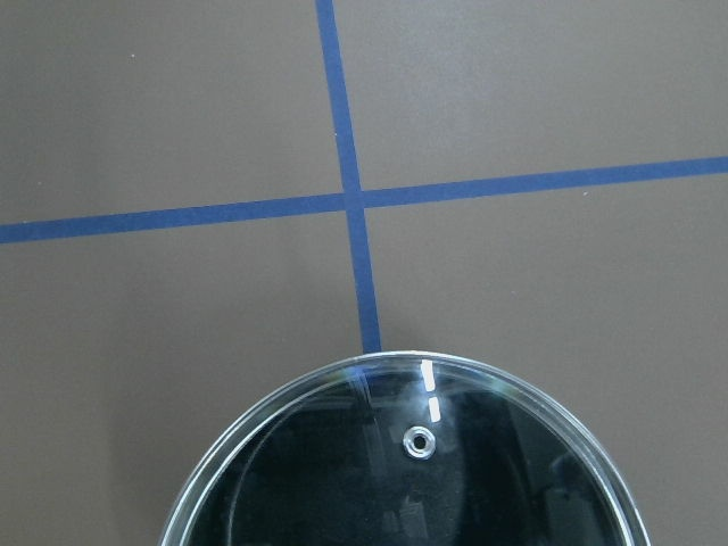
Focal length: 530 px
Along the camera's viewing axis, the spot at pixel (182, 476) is 26cm out.
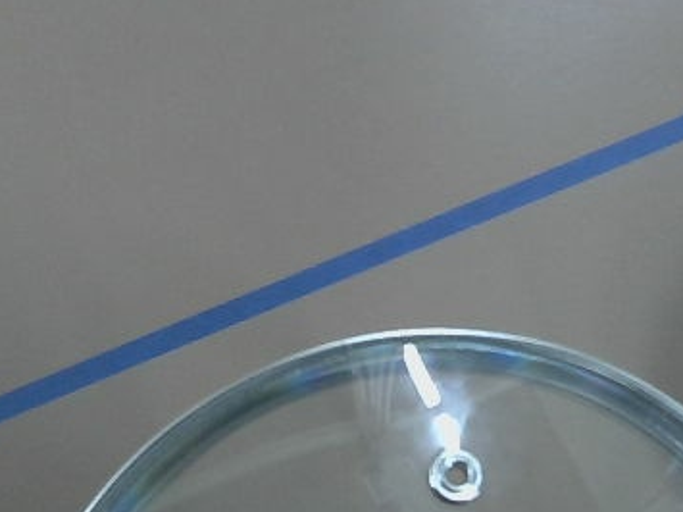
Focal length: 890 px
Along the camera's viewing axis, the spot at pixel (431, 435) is 22cm out.
